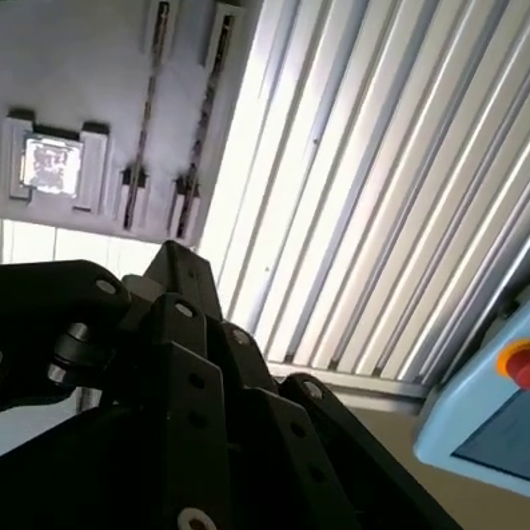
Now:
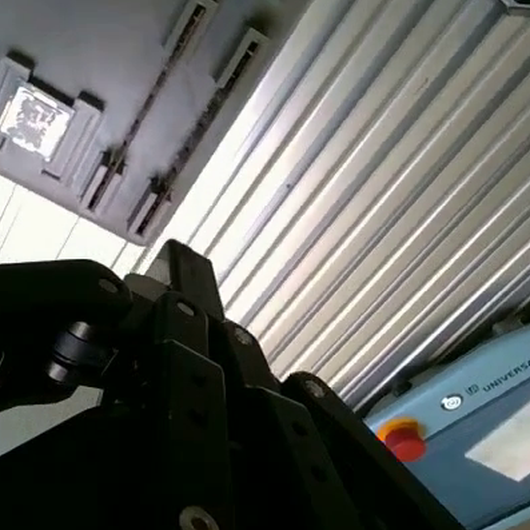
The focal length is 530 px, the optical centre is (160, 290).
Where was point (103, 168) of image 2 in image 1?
[126, 187]
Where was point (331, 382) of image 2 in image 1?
[430, 323]
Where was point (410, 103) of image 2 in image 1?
[414, 12]
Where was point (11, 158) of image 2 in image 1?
[42, 205]
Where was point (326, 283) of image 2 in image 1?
[388, 225]
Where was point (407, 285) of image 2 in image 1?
[479, 199]
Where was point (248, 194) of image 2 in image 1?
[277, 163]
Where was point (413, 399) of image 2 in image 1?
[525, 318]
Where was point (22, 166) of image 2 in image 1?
[54, 210]
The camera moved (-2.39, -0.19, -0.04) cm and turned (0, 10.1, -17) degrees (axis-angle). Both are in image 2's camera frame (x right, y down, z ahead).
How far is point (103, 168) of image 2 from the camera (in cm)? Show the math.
Same point in image 1: (126, 187)
Lens distortion: small
Without the rotation = (126, 187) rotated by (0, -10.1, 17) degrees = (64, 165)
Parallax in x = 64 - 103 = -39 px
Pixels from centre = 64 - 160 = -96 px
Depth = (focal length * move right - pixels from centre * move ahead) / parallax = (530 * (-2.39) - (-96) * (-0.04)) / (-39) = (-1266.7 - 3.84) / (-39) = -1270.54 / (-39) = 32.6 cm
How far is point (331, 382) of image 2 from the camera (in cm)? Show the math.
Same point in image 1: (430, 323)
Lens distortion: small
Without the rotation = (430, 323) rotated by (0, -10.1, 17) degrees = (303, 380)
Parallax in x = 303 - 331 = -28 px
Pixels from centre = 303 - 160 = 143 px
Depth = (focal length * move right - pixels from centre * move ahead) / parallax = (530 * (-2.39) - 143 * (-0.04)) / (-28) = (-1266.7 - (-5.72)) / (-28) = -1260.98 / (-28) = 45.0 cm
